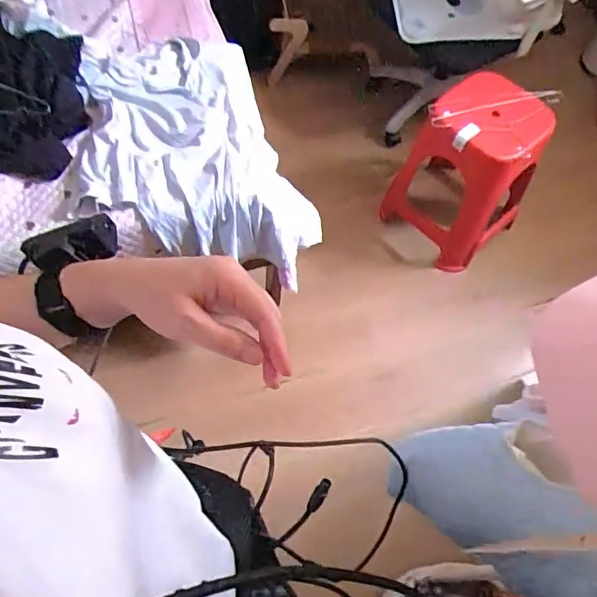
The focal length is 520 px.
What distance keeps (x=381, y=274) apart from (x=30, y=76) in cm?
110.6

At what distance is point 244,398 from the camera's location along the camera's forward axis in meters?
1.577

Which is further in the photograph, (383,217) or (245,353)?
(383,217)

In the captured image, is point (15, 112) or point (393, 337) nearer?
point (15, 112)

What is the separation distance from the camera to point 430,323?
63.25 inches

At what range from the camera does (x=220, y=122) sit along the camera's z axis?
1.177m

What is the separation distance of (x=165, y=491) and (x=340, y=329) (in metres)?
1.295

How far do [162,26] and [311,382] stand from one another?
106.8 centimetres

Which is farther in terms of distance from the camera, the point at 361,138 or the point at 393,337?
the point at 361,138

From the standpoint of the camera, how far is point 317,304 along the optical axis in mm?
1677

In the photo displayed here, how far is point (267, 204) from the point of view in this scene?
1.184m

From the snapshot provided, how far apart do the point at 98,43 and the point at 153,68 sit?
15.7 centimetres

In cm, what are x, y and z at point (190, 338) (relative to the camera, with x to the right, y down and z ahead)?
(-7.1, 2.6, 34.5)

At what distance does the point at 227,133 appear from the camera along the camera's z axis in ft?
3.785

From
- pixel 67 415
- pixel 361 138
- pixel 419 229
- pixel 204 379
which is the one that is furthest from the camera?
pixel 361 138

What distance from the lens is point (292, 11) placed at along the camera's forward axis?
1.808m

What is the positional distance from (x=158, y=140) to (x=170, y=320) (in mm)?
910

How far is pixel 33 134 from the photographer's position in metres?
1.123

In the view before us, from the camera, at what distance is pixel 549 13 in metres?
1.571

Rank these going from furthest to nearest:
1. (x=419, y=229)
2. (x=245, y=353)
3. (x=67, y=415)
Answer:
1. (x=419, y=229)
2. (x=245, y=353)
3. (x=67, y=415)

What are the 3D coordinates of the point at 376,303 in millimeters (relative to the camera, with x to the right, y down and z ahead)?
(250, 15, 1667)

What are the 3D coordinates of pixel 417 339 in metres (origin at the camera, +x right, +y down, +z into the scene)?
(0.363, 0.125, 1.594)

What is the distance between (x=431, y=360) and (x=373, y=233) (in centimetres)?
67.2
